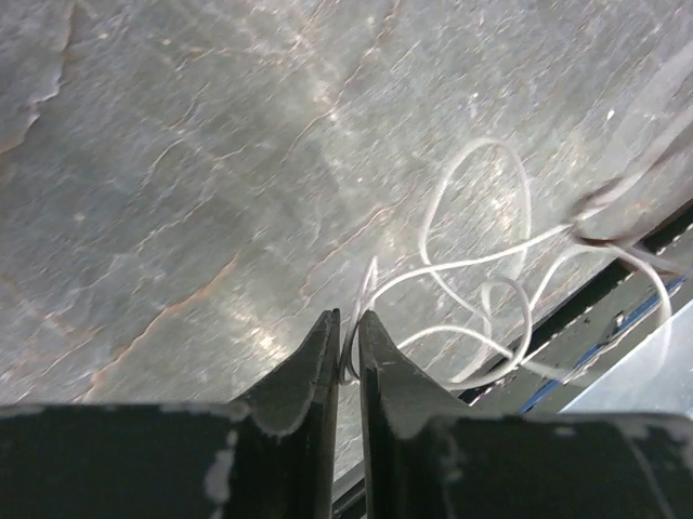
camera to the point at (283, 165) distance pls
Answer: Approximately 16.1 centimeters
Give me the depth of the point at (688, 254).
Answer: Approximately 37.1 centimeters
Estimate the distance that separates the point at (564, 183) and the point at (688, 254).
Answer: Approximately 20.9 centimeters
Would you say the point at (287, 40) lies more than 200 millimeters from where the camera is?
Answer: No
